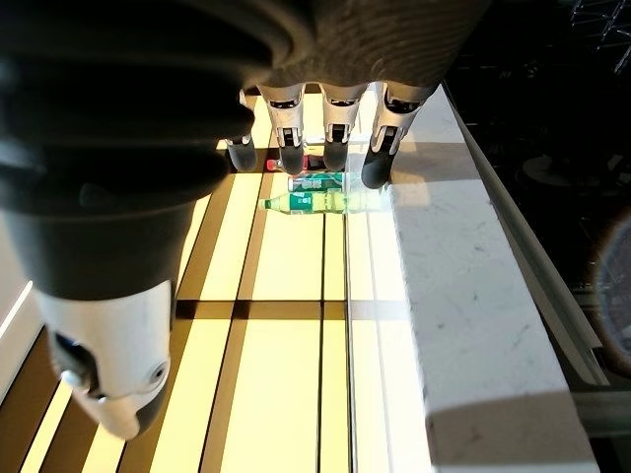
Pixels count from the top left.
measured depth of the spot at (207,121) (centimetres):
6.2
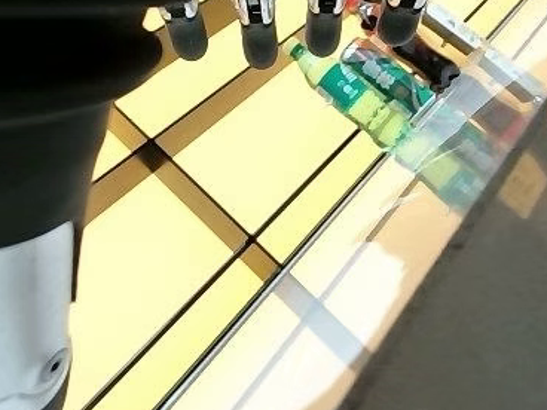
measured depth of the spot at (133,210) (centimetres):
73.4
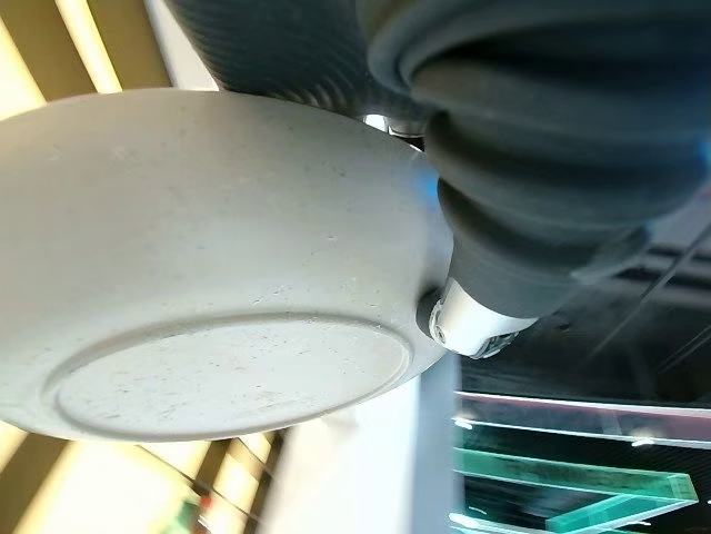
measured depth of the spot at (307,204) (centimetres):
9.1
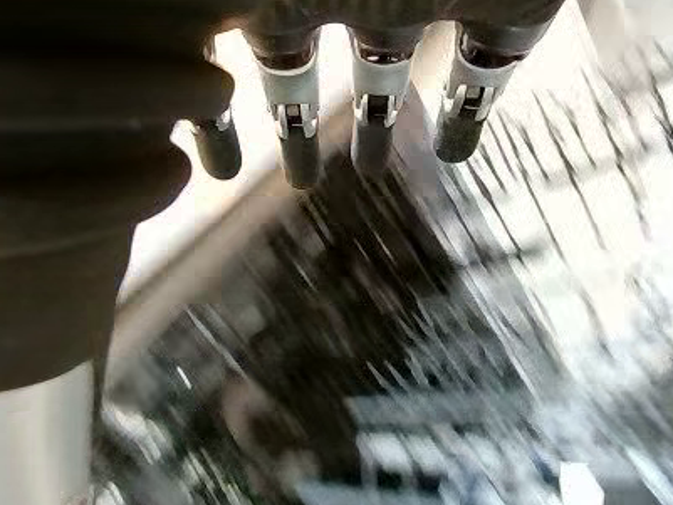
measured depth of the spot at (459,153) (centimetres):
17.9
